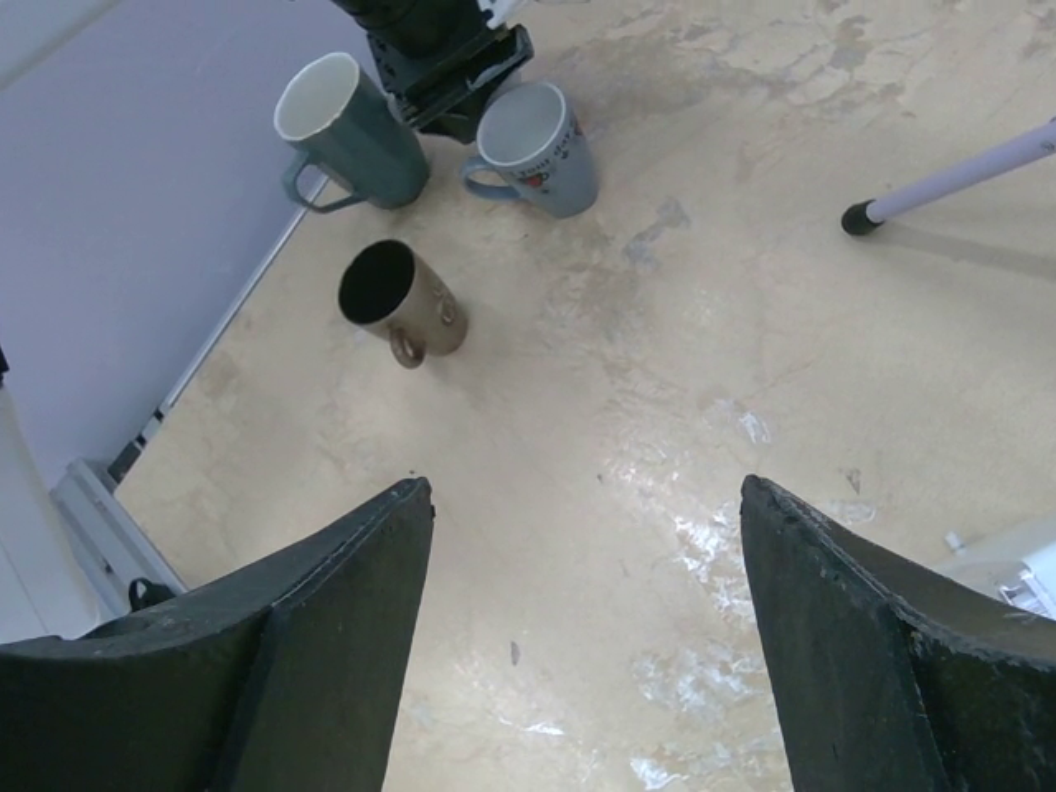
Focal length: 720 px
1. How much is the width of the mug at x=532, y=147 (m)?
around 0.083 m
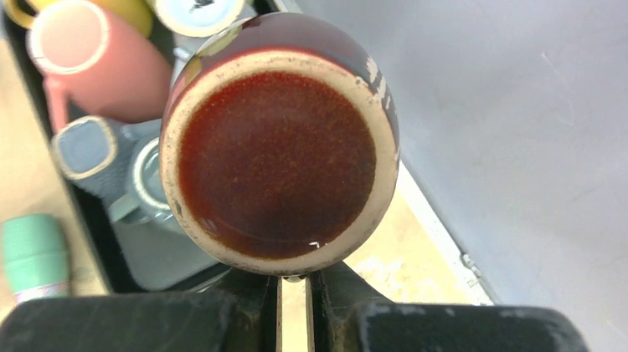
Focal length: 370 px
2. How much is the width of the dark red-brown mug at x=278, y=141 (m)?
around 0.049 m
